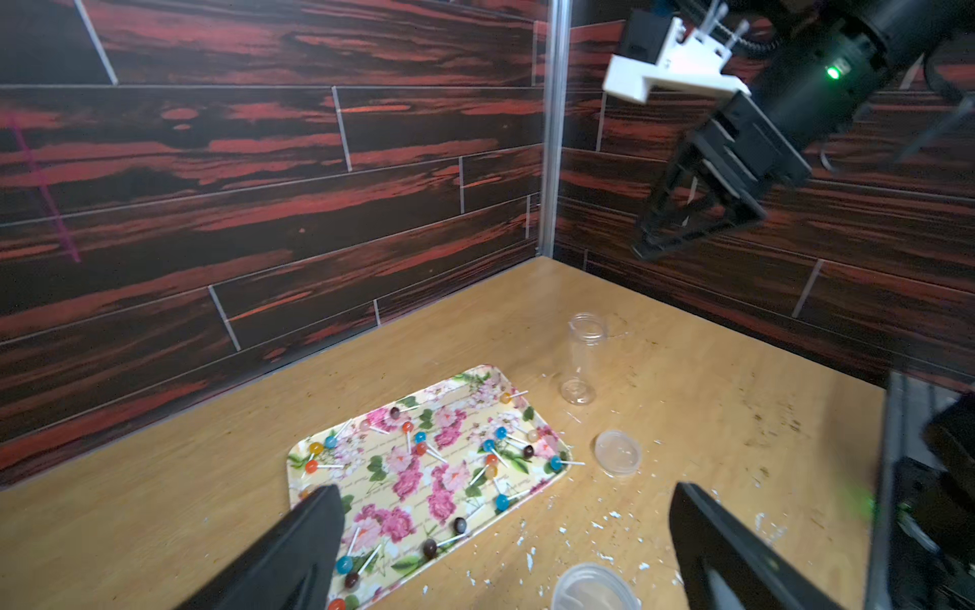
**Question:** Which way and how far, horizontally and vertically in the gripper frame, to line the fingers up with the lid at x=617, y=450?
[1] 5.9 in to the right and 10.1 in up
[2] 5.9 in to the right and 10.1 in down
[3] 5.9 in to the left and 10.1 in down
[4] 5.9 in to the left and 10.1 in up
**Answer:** [2] 5.9 in to the right and 10.1 in down

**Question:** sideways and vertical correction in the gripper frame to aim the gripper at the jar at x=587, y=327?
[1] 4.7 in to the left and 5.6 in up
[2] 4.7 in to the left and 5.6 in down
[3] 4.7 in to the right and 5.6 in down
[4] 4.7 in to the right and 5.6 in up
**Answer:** [3] 4.7 in to the right and 5.6 in down

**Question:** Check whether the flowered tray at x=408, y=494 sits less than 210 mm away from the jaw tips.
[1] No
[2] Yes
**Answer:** [1] No

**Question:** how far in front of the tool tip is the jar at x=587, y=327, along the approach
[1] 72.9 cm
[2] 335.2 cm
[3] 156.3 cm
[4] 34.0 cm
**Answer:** [4] 34.0 cm

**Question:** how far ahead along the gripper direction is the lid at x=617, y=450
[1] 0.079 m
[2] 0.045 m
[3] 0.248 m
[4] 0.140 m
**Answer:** [3] 0.248 m

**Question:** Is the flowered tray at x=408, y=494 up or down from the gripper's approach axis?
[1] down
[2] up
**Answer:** [1] down

